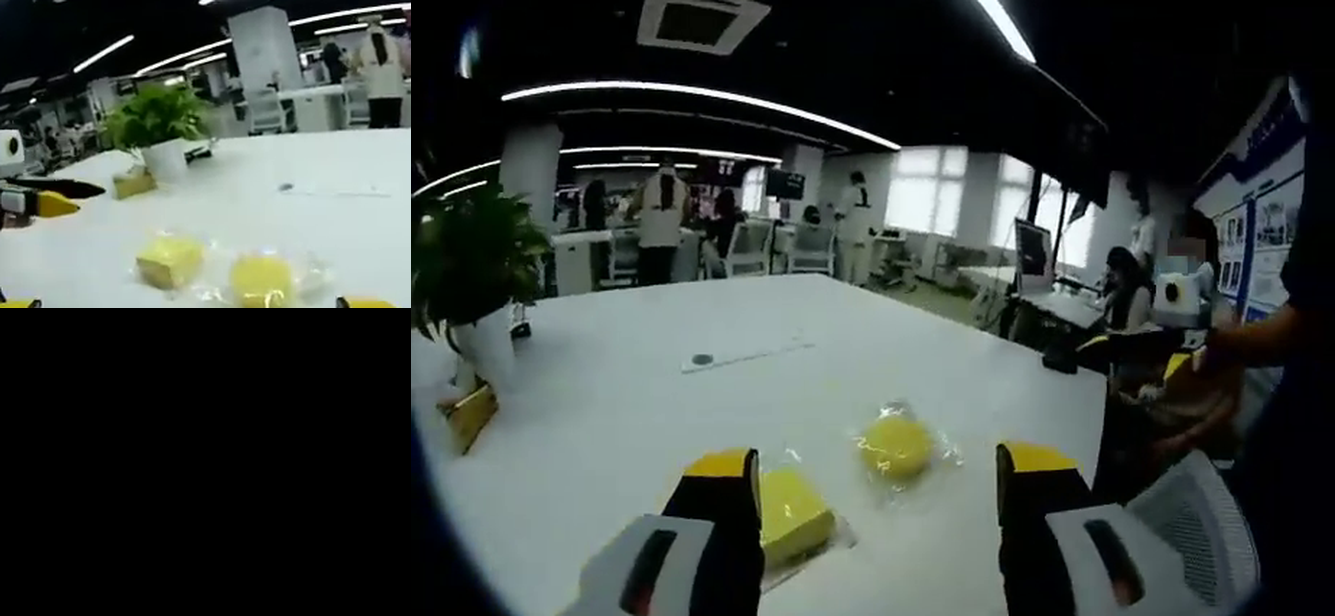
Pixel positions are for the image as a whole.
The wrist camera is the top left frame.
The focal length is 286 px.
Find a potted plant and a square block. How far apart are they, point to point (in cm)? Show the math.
Potted plant: pixel (159, 122), depth ≈ 85.5 cm
Square block: pixel (169, 260), depth ≈ 40.4 cm
Gap in the image plane ≈ 29.6 cm
Depth gap = 85.5 - 40.4 = 45.1 cm
Distance = √(gap in the image plane² + depth gap²) = √(29.6² + 45.1²) = 53.9 cm
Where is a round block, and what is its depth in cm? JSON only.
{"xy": [263, 280], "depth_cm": 31.8}
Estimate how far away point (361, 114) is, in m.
2.62
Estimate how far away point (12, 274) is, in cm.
53.9
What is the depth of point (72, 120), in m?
5.10
